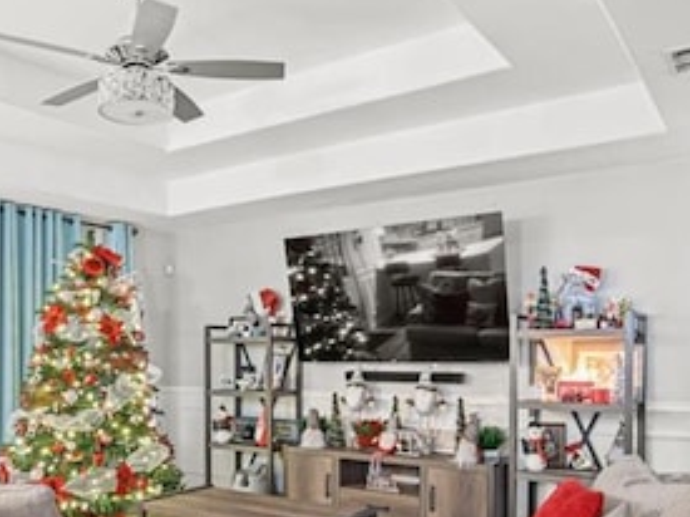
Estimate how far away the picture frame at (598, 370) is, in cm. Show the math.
Edge pixels: (598, 349), (598, 400)
True span ≈ 31.7 cm
Apparent span = 400 - 349 = 51 px
Focal length ≈ 800 px
Depth = focal length · true span / apparent span = 800 · 31.7 / 51 = 497.3 cm
